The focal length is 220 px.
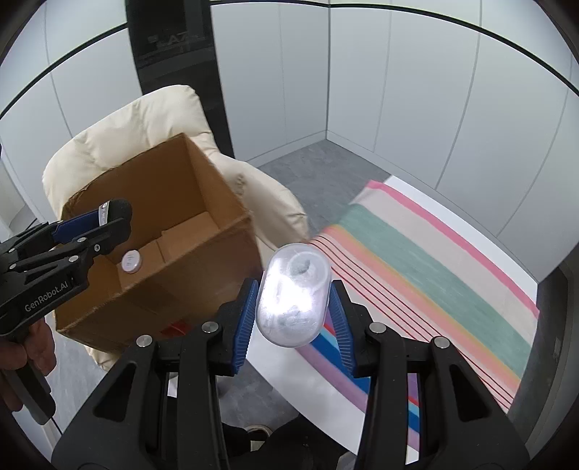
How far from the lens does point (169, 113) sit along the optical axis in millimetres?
471

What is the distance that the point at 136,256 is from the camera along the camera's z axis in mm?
417

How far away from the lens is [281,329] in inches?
4.15

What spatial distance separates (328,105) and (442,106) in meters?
0.828

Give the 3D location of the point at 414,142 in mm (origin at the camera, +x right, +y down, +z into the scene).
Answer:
(690, -468, 1036)

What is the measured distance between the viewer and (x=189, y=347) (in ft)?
0.200

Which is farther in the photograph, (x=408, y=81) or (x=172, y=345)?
(x=408, y=81)

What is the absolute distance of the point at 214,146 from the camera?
54.7 centimetres

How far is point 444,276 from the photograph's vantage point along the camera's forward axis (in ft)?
1.145

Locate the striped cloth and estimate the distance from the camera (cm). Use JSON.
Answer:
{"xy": [434, 268], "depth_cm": 36.2}

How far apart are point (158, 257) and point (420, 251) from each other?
1.835 ft

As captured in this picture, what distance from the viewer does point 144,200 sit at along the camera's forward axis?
1.294 feet

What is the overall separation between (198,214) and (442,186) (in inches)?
47.40

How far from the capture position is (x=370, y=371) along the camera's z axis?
61 mm

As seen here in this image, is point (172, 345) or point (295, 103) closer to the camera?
point (172, 345)

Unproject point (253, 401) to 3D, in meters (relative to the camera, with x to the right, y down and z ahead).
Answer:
(-0.123, 0.575, 0.560)

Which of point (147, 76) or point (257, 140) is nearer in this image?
point (147, 76)

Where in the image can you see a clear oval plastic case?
[293,293]

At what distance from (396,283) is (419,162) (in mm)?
1024
